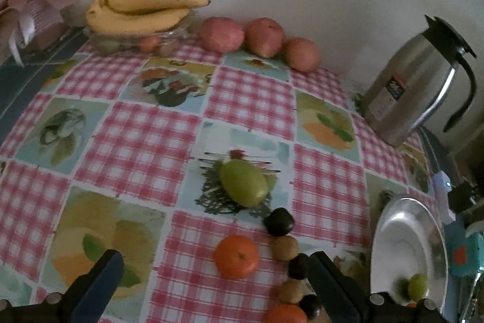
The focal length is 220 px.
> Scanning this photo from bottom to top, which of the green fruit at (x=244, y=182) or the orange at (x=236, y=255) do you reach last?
The green fruit
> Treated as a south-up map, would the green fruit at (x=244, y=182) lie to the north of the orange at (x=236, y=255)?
No
